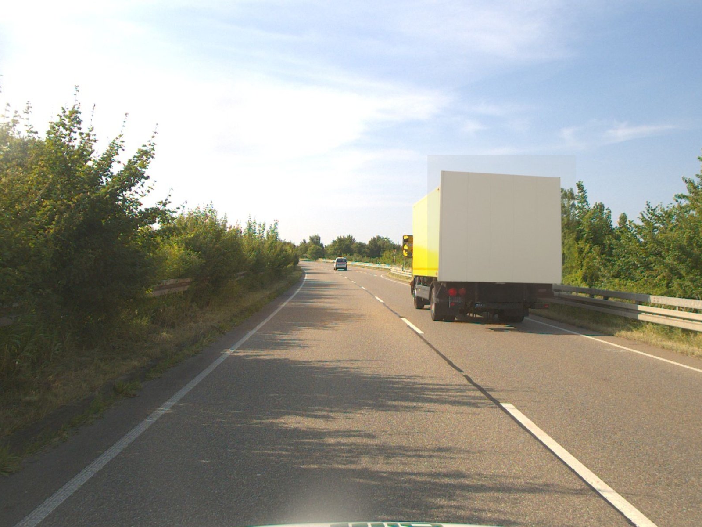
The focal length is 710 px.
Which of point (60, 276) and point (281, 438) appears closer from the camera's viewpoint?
point (281, 438)

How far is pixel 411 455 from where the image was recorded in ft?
18.6

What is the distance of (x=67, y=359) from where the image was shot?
8.79 meters

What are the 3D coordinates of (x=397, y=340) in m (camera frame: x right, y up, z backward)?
(0.92, -1.44, -14.03)

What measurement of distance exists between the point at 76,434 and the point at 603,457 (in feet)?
14.7

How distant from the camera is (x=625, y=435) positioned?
6.56 m

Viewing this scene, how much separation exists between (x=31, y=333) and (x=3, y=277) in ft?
6.20

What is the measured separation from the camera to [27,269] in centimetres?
644

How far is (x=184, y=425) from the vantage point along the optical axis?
21.9ft

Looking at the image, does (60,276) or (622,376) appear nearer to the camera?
(60,276)

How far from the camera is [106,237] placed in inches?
354

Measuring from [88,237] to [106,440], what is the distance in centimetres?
368

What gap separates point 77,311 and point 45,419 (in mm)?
3484

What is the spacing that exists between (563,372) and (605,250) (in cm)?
2613

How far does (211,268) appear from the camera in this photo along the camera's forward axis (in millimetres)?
17939

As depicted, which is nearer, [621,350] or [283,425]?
[283,425]

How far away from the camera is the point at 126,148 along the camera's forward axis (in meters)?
9.92

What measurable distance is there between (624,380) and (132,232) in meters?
6.81

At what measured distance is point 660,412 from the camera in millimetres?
7673

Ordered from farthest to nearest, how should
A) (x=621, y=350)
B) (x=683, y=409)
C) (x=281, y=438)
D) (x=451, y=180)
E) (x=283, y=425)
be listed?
1. (x=451, y=180)
2. (x=621, y=350)
3. (x=683, y=409)
4. (x=283, y=425)
5. (x=281, y=438)

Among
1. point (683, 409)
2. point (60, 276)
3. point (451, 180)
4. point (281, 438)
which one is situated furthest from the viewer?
point (451, 180)

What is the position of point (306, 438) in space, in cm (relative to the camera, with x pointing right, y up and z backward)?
(-39, -146, -622)

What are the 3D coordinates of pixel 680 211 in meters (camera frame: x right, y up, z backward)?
(9.62, 1.46, -20.70)
